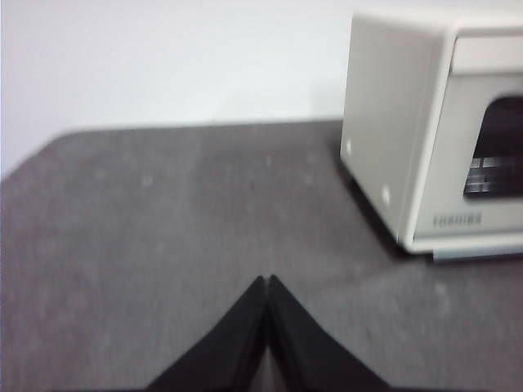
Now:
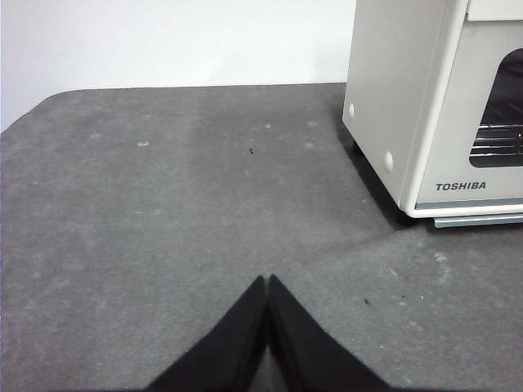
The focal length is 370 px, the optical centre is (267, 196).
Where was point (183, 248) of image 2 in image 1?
[186, 283]
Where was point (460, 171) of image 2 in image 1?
[456, 204]
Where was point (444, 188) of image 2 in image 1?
[441, 221]
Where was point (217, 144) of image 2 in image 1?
[219, 181]
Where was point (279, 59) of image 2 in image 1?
[279, 99]
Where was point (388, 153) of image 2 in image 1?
[385, 187]
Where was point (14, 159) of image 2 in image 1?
[21, 197]
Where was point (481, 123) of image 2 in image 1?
[473, 161]
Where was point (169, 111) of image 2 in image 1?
[173, 149]
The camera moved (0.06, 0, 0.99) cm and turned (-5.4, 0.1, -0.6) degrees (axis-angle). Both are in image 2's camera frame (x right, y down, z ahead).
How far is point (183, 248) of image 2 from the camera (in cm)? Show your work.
In image 1: (186, 283)
Lens distortion: small
With the camera's turn undone = (186, 283) rotated by (5.4, -0.1, 0.6) degrees = (186, 246)
Disparity in x = 186 - 183 = 3 px, too small to triangulate
Estimated depth ~ 32.1 cm
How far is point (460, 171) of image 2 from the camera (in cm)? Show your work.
In image 1: (456, 204)
Lens distortion: small
With the camera's turn undone = (456, 204) rotated by (5.4, -0.1, 0.6) degrees = (456, 171)
Disparity in x = 456 - 460 = -4 px, too small to triangulate
Estimated depth ~ 29.1 cm
